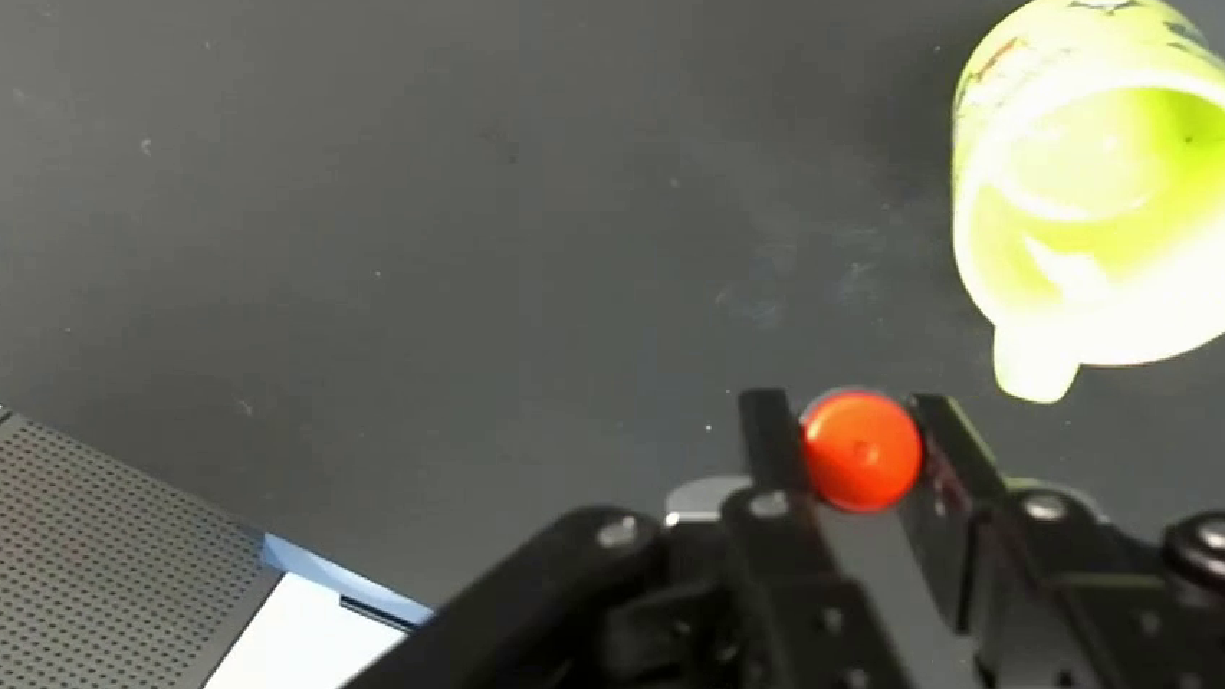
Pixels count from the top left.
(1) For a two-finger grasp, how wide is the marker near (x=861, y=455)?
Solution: Best guess: 1.8 cm.
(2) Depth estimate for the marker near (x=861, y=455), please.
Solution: Close to 15.3 cm.
